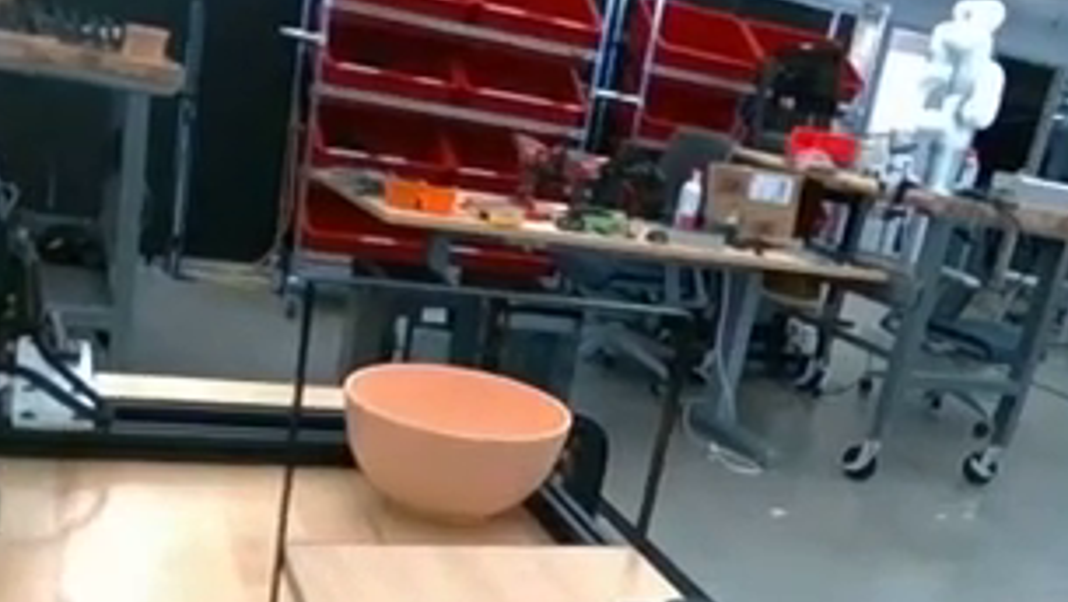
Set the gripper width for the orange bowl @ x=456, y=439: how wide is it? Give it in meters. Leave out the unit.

0.132

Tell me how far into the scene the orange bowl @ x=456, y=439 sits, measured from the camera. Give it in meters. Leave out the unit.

0.667

